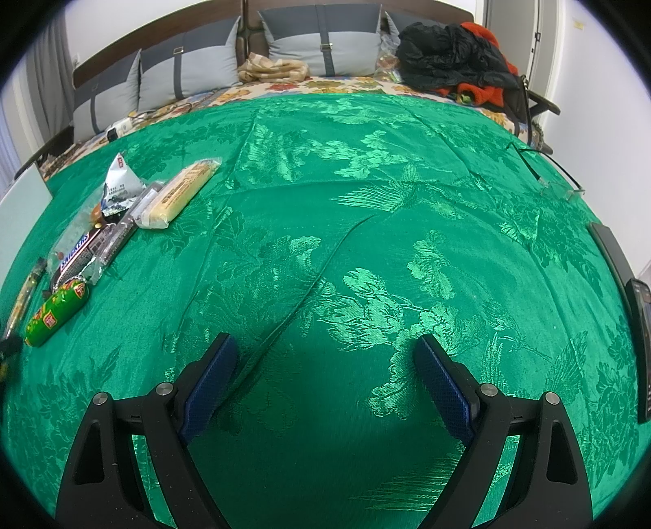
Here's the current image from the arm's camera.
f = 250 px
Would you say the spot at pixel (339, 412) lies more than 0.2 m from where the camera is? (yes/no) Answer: No
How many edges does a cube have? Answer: 12 edges
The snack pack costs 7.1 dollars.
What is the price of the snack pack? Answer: 7.1 dollars
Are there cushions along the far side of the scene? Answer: Yes, there are several cushions there.
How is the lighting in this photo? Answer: Bright and fairly even
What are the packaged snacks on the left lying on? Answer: They are lying on a green cloth with a leafy, floral pattern.
